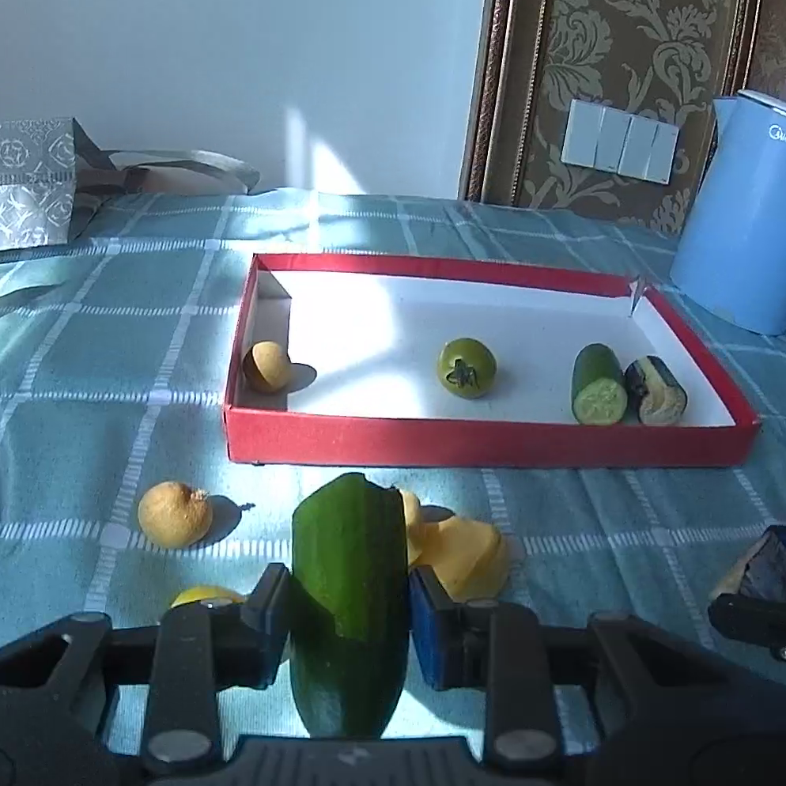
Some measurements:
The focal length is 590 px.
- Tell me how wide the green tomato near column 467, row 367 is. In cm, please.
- 3.3 cm
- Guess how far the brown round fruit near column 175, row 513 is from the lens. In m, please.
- 0.233 m
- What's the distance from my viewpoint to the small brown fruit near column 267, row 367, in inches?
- 12.4 in
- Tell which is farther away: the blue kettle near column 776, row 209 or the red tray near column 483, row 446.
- the blue kettle
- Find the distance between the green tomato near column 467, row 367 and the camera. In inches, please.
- 12.5 in
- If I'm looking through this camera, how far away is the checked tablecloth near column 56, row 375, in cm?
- 32.7 cm
